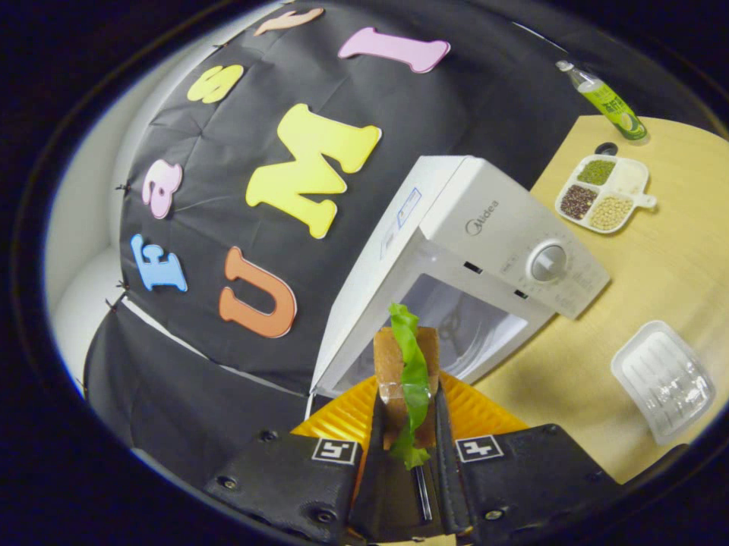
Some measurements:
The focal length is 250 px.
Depth reading at the sandwich at pixel 406,372? I need it in m. A rough figure will do.
Answer:
around 0.10 metres
What is the distance between the camera and the spot at 571,179? I need it in m. A rough figure will do.
Answer:
around 0.32 metres
The spot at 595,256 is how far from the camera? I need it in m. A rough figure will do.
Answer:
around 0.23 metres
Compare the depth of the spot at 567,380 and the spot at 357,439. Which is farther?
Answer:
the spot at 567,380
How far does the sandwich at pixel 406,372 sit from the spot at 295,349? I need it in m. A rough figure will do.
Answer:
around 0.83 metres
The spot at 295,349 or the spot at 268,130, farther from camera?
Answer:
the spot at 295,349
Tell me the distance between the spot at 594,332 and the spot at 595,256. I need it in m. A rough figure will do.
Answer:
around 0.13 metres
The spot at 571,179 is how far from the spot at 567,380? I need it in m. A rough figure will do.
Answer:
around 0.43 metres
